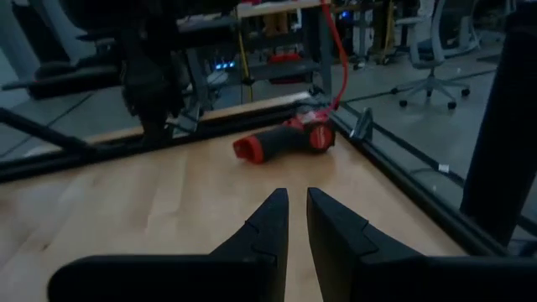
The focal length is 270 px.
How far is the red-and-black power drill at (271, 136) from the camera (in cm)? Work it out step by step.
Actual span ≈ 17.1 cm
Edge pixels: (233, 143), (333, 126)
Span in pixels = sqrt((333 - 233)^2 + (143 - 126)^2) = 101 px
Depth = focal length * actual span / span in pixels = 270 * 17.1 / 101 = 45.7 cm
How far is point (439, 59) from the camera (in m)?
2.181
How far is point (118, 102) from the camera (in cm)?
385.5
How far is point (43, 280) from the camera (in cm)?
31.0
